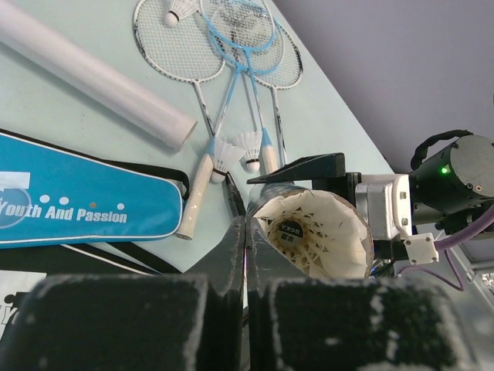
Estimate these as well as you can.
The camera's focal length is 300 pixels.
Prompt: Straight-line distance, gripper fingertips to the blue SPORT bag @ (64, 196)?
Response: Distance from the fingertips to the blue SPORT bag @ (64, 196): 15.6 in.

